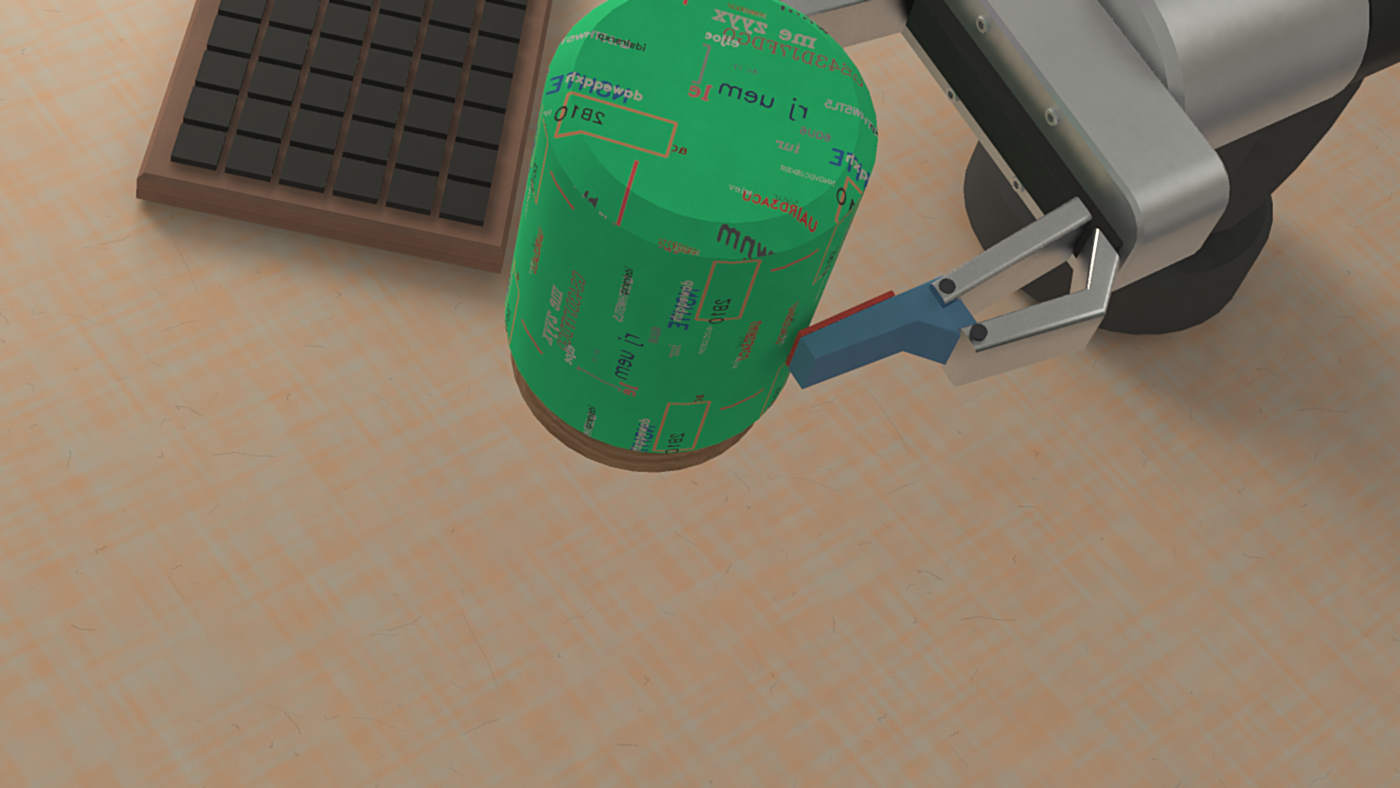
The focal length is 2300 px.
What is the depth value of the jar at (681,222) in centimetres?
52.9 cm
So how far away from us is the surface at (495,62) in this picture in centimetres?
86.1 cm
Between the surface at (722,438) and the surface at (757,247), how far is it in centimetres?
9.8 cm
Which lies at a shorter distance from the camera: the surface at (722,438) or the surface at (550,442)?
the surface at (722,438)
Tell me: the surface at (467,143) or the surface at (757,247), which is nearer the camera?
the surface at (757,247)
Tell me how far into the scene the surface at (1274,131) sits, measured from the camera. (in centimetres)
78.7 cm
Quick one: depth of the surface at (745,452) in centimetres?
79.7 cm
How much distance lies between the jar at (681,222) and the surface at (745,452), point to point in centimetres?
27.5 cm
